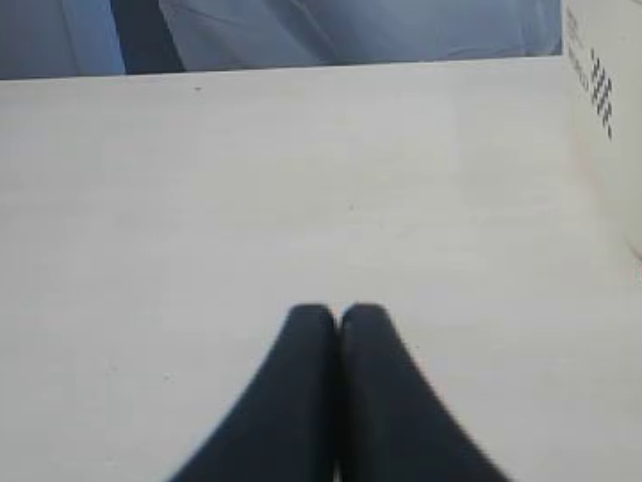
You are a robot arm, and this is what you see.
The depth of point (122, 461) is 37.8 cm.
The depth of point (205, 370) is 41.7 cm.
The depth of point (275, 450) is 8.3 cm.
